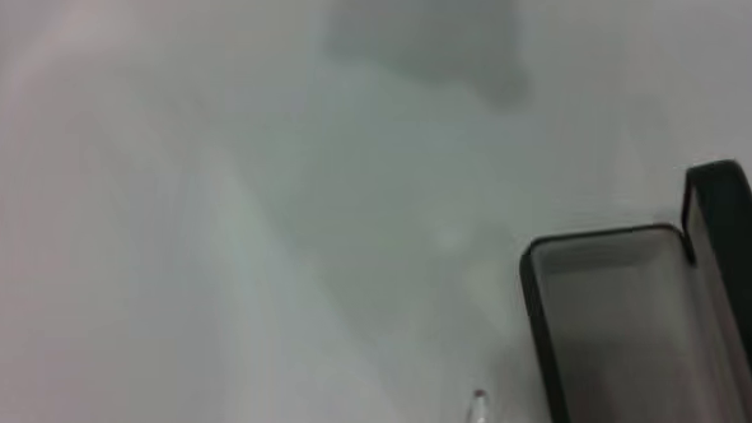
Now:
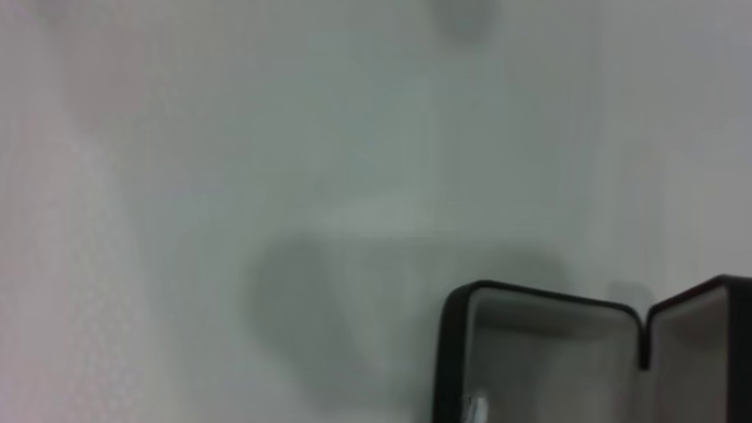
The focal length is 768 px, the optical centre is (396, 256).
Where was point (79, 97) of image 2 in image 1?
[242, 195]
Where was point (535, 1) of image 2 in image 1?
[533, 23]
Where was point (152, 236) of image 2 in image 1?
[309, 267]
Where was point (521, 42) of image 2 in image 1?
[530, 55]
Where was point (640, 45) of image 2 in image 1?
[630, 21]
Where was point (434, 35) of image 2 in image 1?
[461, 74]
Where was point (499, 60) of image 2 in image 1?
[516, 74]
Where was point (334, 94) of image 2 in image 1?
[401, 139]
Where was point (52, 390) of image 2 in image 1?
[277, 377]
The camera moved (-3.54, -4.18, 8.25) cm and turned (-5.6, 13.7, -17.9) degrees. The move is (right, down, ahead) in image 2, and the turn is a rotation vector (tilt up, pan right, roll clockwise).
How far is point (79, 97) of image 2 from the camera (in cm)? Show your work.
Match in image 1: (242, 195)
Lens distortion: small
Corrected for the turn = (242, 195) rotated by (5.6, -13.7, 17.9) degrees = (78, 32)
Parallax in y = 32 − 97 = -65 px
Pixels from centre = 32 − 256 = -224 px
Depth = (focal length × move down − pixels from centre × move ahead) ÷ parallax = (768 × (-4.18) − (-224) × 8.25) ÷ (-65) = (-3210.24 − (-1848)) ÷ (-65) = -1362.24 ÷ (-65) = 21.0 cm
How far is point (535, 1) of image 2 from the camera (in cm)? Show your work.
Match in image 1: (533, 23)
Lens distortion: small
Corrected for the turn = (533, 23) rotated by (5.6, -13.7, 17.9) degrees = (429, -28)
Parallax in x = 429 − 535 = -106 px
Pixels from centre = 429 − 396 = 33 px
Depth = (focal length × move right − pixels from centre × move ahead) ÷ parallax = (768 × (-3.54) − 33 × 8.25) ÷ (-106) = (-2718.72 − 272.25) ÷ (-106) = -2990.97 ÷ (-106) = 28.2 cm
